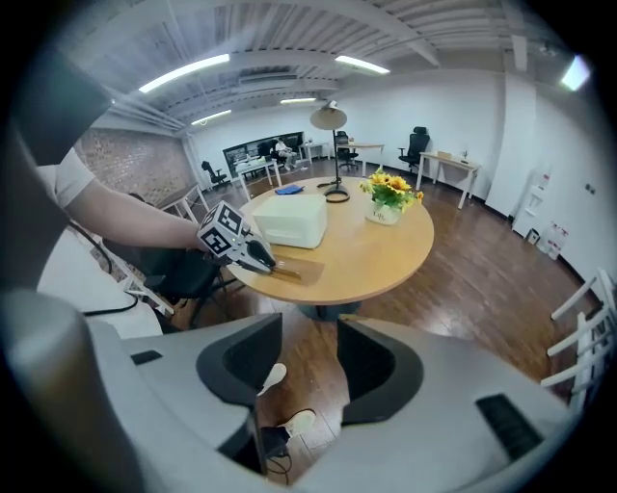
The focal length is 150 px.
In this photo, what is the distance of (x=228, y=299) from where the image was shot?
47.90 inches

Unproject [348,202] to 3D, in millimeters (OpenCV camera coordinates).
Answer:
(185, -200, 650)

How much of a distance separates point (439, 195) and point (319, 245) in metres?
3.234

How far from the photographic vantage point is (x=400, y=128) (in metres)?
2.924

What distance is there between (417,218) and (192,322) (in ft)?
5.839

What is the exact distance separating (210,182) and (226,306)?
508.1cm

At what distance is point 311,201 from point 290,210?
0.232 ft

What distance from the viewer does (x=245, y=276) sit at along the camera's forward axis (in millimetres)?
415

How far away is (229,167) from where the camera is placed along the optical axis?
429.0cm

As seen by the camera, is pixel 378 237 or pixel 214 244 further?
pixel 378 237

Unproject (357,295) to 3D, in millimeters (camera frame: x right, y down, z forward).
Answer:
(115, 119, 327)

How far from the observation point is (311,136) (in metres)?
4.691

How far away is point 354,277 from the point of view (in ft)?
1.188

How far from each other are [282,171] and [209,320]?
4.428 m

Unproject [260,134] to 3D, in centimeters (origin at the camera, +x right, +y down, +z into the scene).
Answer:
(-167.0, -386.5, 417.9)

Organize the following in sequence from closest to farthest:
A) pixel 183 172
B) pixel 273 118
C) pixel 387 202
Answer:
pixel 387 202, pixel 183 172, pixel 273 118

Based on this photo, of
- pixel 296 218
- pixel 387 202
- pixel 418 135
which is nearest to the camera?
pixel 296 218

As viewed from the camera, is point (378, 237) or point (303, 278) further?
point (378, 237)

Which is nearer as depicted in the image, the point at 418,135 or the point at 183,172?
the point at 418,135

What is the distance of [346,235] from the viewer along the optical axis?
485mm

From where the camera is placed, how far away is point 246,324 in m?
0.083

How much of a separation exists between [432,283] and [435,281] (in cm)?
4.4

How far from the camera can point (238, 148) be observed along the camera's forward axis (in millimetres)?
4081
